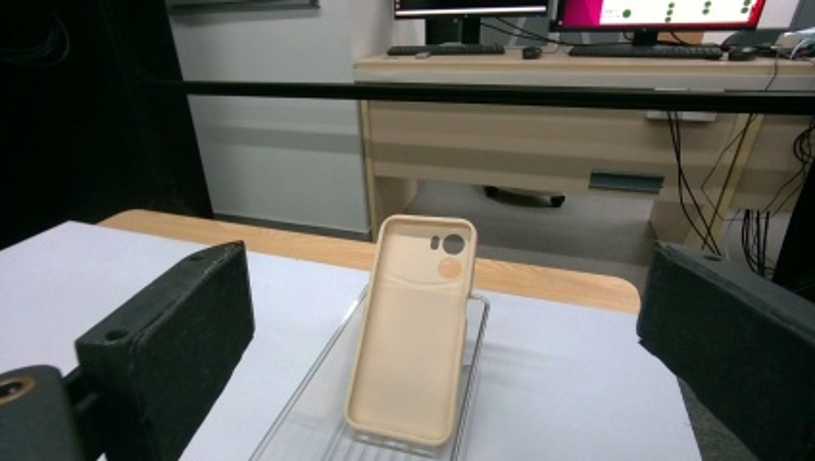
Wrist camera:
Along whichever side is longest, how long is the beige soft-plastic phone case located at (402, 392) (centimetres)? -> Roughly 16.7 centimetres.
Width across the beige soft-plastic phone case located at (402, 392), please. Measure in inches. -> Roughly 3.0 inches.
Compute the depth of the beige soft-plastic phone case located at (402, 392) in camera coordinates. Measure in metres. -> Roughly 0.299 metres.
